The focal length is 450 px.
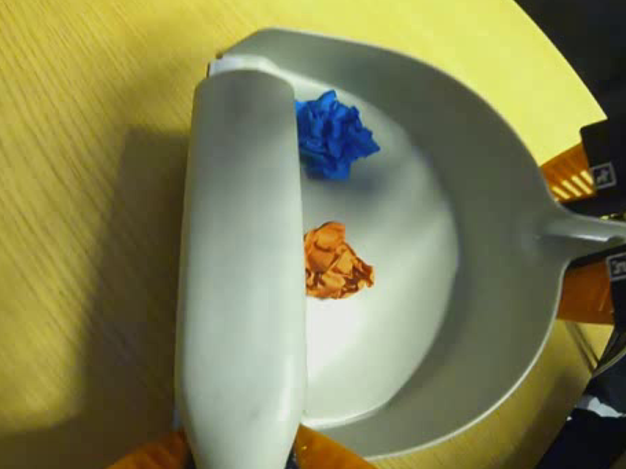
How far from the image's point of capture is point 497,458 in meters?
0.22

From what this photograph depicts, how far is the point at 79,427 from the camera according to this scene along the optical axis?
4.97 inches

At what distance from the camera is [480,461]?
0.688ft

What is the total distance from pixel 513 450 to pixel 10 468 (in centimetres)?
26.8

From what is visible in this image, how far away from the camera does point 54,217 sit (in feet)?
0.45

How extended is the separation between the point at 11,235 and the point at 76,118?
0.06 m

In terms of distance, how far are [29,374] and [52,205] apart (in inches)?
2.78

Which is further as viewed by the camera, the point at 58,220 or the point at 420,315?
the point at 420,315

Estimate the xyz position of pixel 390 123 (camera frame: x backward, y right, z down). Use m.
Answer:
(-0.203, 0.038, -0.060)

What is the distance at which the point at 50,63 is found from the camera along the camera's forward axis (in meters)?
0.15

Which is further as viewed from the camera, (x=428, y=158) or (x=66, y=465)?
(x=428, y=158)

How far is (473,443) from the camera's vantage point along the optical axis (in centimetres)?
20.8

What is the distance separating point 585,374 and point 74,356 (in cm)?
33.7

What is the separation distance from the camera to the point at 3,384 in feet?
0.38

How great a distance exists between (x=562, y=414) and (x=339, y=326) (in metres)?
0.21

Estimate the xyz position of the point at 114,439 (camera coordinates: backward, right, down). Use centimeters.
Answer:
(-13.1, -6.8, 8.5)

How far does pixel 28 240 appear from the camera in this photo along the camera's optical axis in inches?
5.18

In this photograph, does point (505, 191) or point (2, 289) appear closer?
point (2, 289)

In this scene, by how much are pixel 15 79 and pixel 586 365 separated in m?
0.41

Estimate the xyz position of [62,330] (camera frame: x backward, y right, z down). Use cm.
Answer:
(-13.2, -8.6, 3.9)

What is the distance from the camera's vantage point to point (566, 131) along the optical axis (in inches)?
13.31
